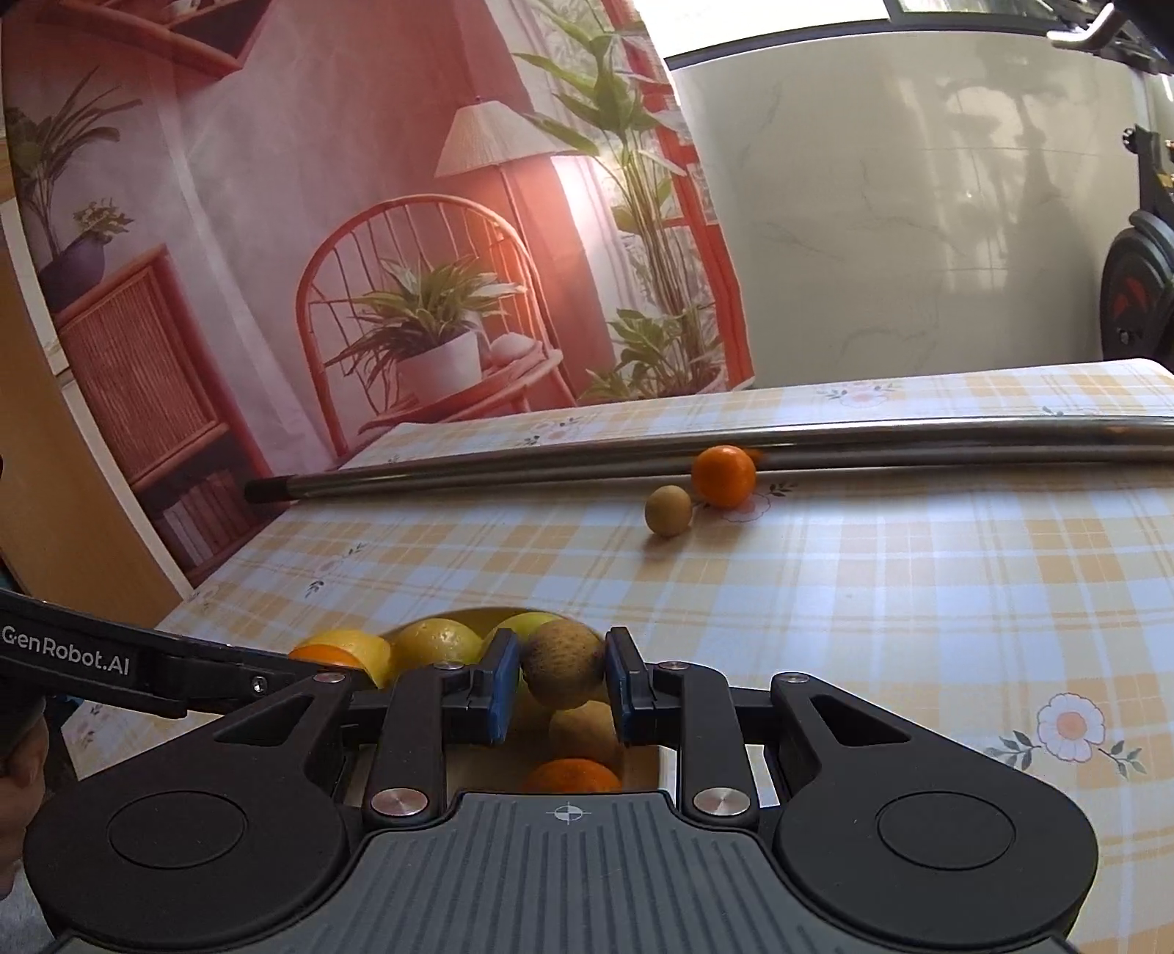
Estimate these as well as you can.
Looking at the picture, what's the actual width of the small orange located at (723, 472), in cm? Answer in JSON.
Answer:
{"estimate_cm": 3.7}
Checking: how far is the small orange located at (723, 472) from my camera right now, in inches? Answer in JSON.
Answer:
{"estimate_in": 11.6}
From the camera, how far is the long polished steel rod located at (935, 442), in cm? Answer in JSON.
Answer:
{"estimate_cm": 25.6}
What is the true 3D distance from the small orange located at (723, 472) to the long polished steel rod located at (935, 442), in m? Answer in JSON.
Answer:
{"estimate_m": 0.129}
